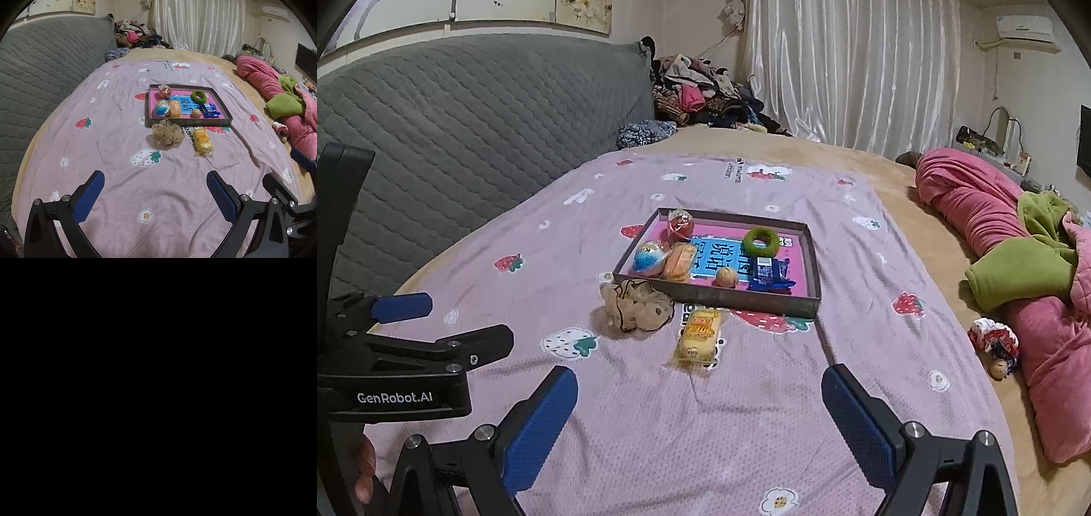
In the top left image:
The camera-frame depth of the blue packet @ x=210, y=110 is 0.41 m.
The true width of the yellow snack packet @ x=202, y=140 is 0.05 m.
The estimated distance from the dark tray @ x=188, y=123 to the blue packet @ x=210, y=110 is 0.11 m.
